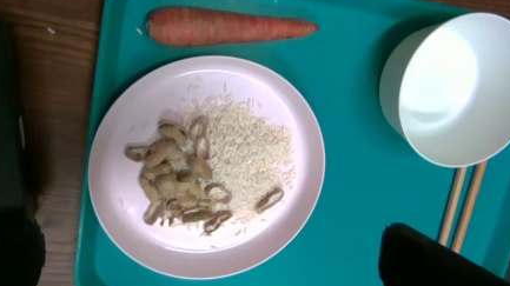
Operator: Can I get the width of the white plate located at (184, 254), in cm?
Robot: About 18.8 centimetres.
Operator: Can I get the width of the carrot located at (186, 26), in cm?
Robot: About 2.2 centimetres.
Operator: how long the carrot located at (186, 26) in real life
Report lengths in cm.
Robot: Estimated 12.7 centimetres.
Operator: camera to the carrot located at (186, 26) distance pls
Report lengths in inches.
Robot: 10.4 inches.
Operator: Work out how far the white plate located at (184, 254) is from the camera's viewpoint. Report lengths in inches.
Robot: Around 12.8 inches.
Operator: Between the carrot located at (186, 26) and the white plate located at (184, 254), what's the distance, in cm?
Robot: That's roughly 19.2 centimetres.
